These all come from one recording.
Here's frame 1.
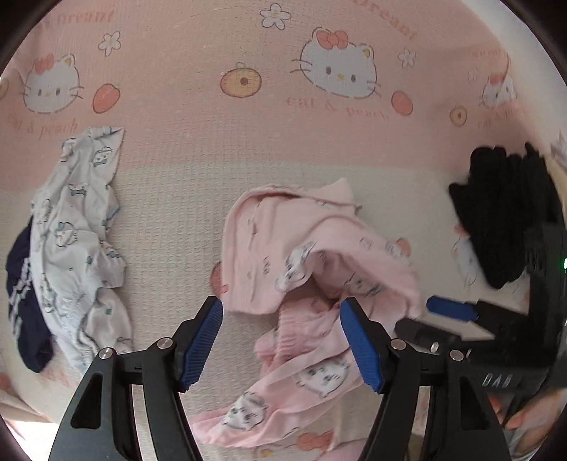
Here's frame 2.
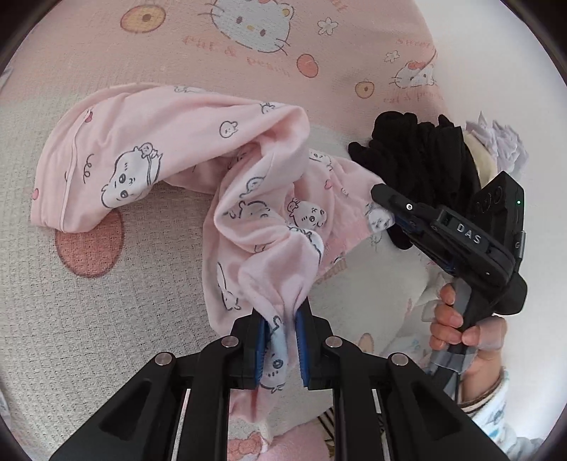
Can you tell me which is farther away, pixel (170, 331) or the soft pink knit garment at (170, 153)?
pixel (170, 331)
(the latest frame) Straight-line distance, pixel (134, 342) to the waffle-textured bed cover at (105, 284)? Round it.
5cm
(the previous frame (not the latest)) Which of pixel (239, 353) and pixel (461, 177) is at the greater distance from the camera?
pixel (461, 177)
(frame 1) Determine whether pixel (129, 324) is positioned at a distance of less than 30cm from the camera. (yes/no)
yes
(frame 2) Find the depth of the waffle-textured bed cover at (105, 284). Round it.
11cm
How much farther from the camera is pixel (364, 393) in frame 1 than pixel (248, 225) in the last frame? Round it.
6cm
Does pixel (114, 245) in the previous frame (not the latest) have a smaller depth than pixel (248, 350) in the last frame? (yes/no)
no
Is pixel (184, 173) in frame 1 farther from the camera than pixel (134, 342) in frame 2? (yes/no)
yes
